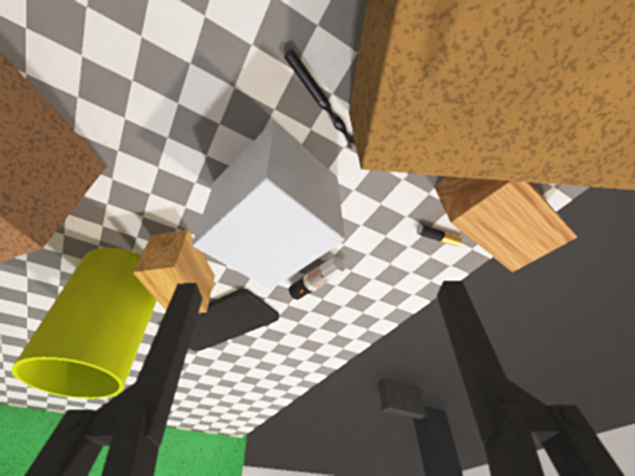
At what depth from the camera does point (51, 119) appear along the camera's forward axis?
0.219m

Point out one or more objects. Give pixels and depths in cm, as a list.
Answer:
- battery (439, 234): 30.2 cm
- block (504, 218): 24.2 cm
- box (272, 210): 19.6 cm
- mug (89, 330): 25.9 cm

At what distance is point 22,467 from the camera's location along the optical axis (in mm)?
541

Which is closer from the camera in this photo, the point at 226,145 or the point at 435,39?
the point at 435,39

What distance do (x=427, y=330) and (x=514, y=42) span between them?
1.995m

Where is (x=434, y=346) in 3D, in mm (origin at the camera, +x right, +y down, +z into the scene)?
(733, 679, 2087)

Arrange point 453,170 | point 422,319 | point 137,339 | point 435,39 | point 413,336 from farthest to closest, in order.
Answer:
1. point 413,336
2. point 422,319
3. point 137,339
4. point 453,170
5. point 435,39

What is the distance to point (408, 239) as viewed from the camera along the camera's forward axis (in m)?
0.318

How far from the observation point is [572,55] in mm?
141

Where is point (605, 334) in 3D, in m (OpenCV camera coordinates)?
(1.754, 0.585, 2.029)

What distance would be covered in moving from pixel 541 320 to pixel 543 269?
494 mm

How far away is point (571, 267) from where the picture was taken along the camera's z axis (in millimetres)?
1576

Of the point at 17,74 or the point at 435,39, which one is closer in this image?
the point at 435,39

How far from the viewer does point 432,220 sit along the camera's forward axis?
301mm

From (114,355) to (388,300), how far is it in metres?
0.273

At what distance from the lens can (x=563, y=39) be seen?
0.449 feet

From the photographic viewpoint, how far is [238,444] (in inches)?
28.60

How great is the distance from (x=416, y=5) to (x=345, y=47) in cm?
8.2
